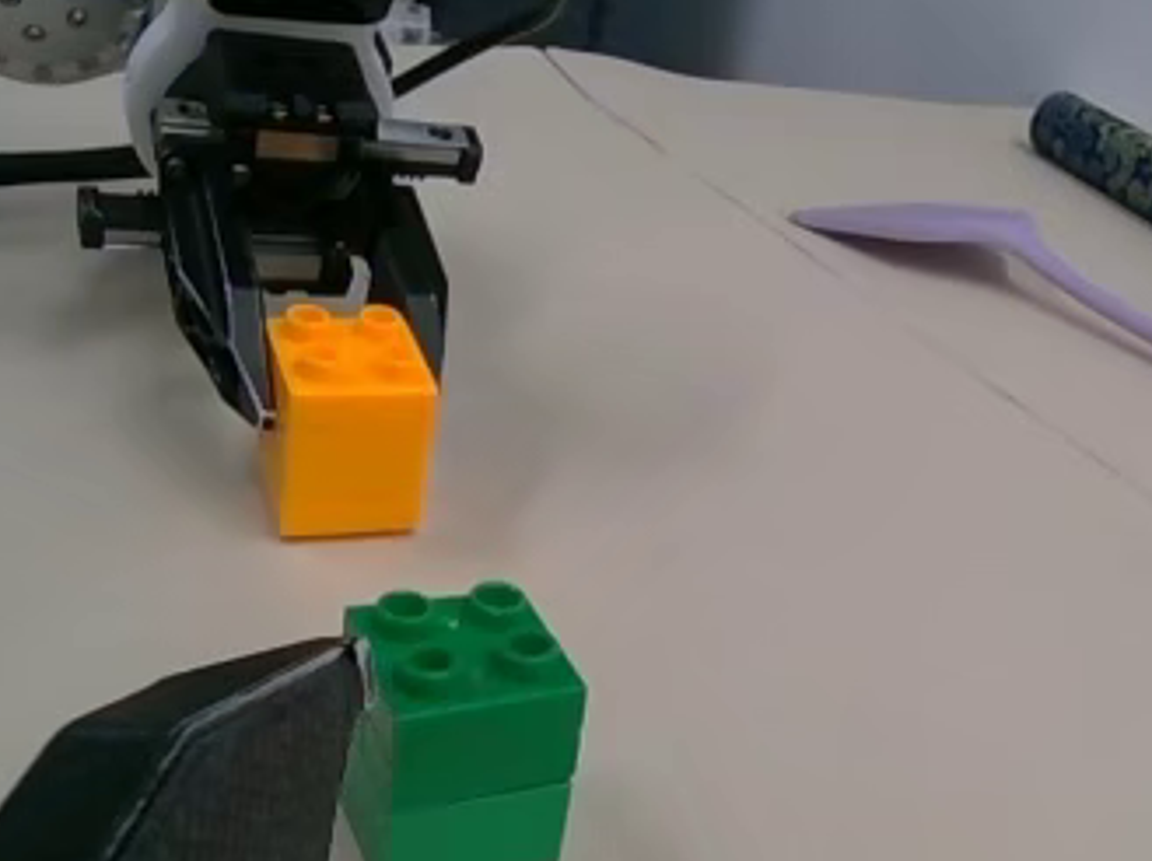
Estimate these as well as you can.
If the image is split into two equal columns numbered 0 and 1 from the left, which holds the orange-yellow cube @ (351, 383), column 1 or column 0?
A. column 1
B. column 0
B

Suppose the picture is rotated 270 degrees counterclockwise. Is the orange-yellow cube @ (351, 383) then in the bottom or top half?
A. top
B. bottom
A

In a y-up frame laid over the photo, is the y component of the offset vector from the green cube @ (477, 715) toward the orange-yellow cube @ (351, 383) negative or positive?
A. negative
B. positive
B

